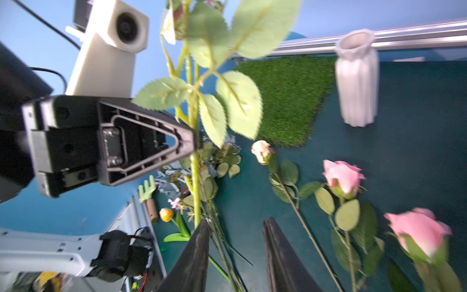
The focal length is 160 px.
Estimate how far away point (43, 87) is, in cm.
14.2
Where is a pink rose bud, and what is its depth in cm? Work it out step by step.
Position in the image: (344, 177)
Edge pixels: (333, 192), (347, 163)
Size in the image = √((347 − 333)² + (192 − 163)²) = 32 px
True size ≈ 5.5 cm
Distance = focal length × true size ÷ size in the image = 160 × 5.5 ÷ 32 = 27.5 cm
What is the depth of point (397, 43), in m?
0.338
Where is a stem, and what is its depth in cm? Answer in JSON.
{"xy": [310, 235], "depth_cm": 29.8}
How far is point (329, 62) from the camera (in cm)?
49.4
